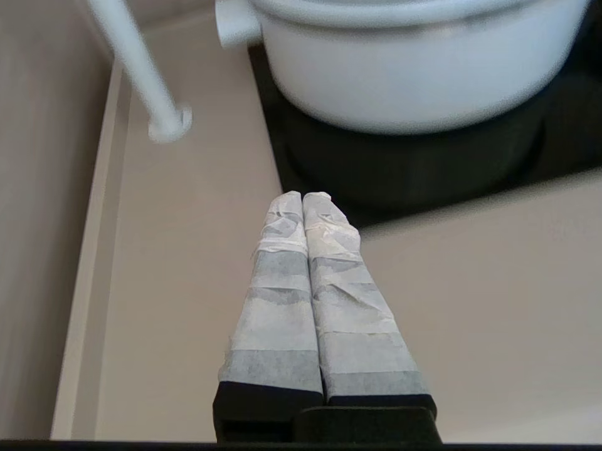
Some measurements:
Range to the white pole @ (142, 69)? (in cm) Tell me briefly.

Somewhere near 41.5 cm.

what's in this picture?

a gripper with two tape-wrapped fingers points over a pale surface, with a white pot on something black and a white pole nearby.

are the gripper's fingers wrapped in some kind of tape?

yes, they look taped

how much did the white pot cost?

can't tell from the photo

